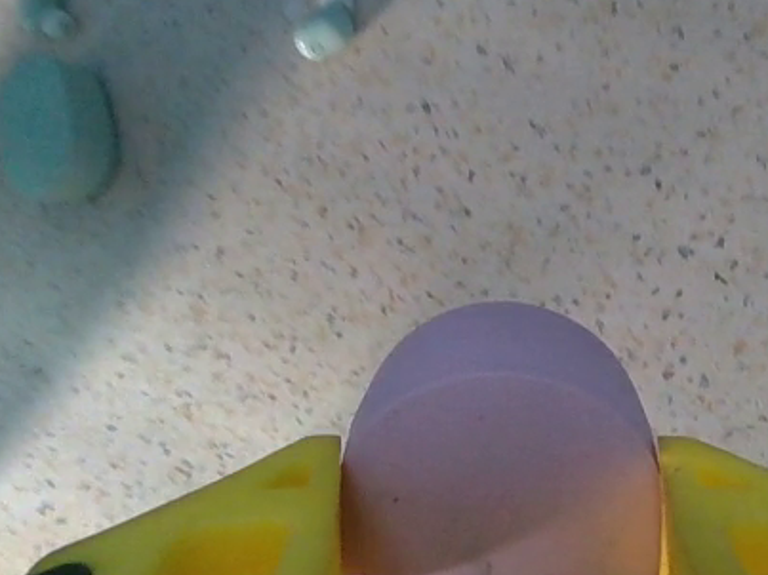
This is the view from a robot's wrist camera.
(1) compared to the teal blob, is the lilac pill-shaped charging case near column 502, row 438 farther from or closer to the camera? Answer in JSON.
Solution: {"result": "closer"}
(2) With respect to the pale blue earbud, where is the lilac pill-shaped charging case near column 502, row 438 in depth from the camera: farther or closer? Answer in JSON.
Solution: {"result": "closer"}
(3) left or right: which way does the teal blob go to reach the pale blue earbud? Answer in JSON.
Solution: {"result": "right"}
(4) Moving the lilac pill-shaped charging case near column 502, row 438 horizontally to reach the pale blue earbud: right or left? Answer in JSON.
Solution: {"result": "left"}
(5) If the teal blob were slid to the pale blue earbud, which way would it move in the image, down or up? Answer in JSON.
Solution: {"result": "up"}
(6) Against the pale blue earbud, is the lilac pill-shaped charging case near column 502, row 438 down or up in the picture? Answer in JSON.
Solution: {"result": "down"}
